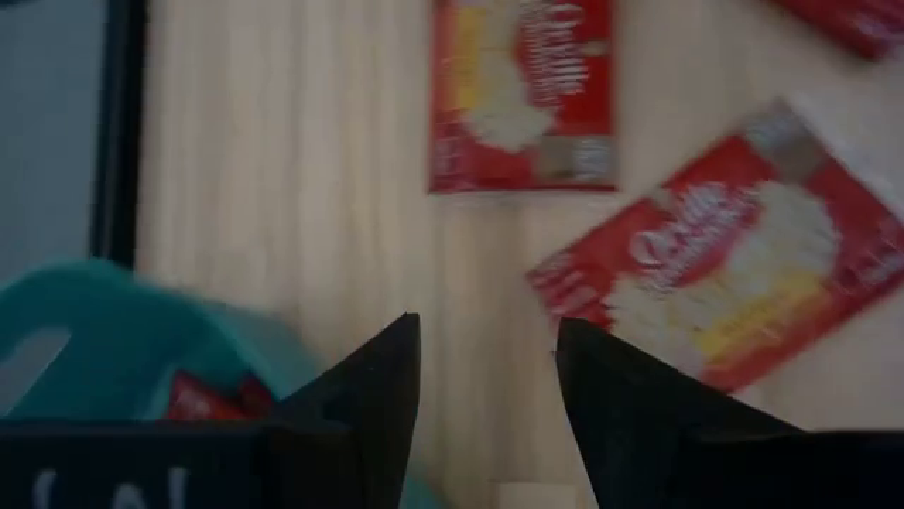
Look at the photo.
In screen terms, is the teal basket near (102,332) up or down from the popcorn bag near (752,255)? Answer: down
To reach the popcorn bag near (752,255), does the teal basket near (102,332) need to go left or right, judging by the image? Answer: right
